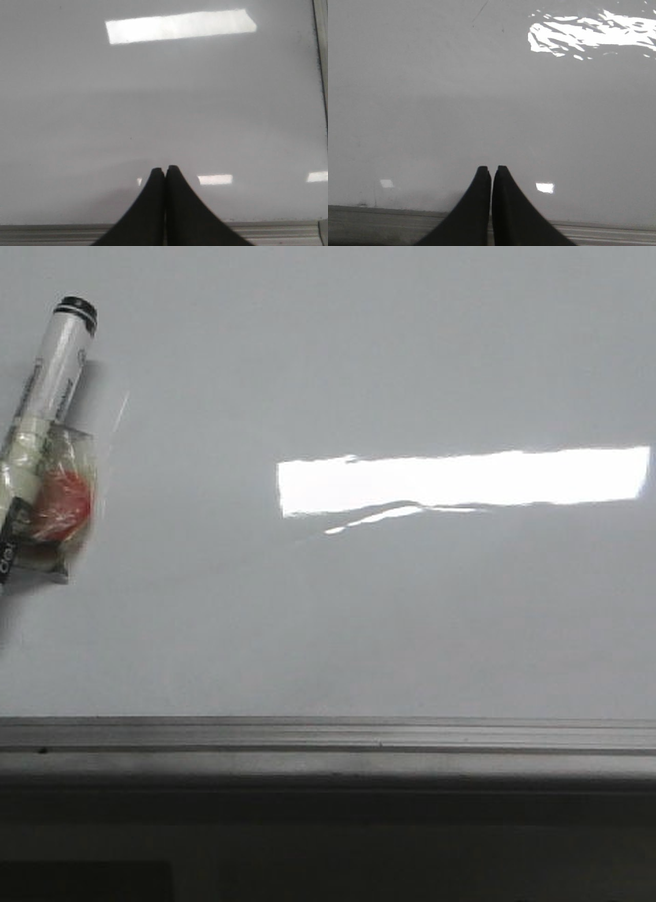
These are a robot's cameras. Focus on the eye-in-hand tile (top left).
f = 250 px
### Would you say the board at (154, 102) lies more than 100 millimeters from where the camera is?
Yes

### Pixel (103, 194) is how far from the camera?
Approx. 157 millimeters

### Looking at this photo, what's the depth of pixel (291, 194)?
Approx. 156 millimeters

### Estimate the distance from the camera to pixel (62, 65).
Approx. 165 millimeters

### What's the distance from my viewpoint to pixel (111, 213)?
Approx. 155 millimeters

### How far from the board at (154, 102) is pixel (111, 213)?
Approx. 74 millimeters

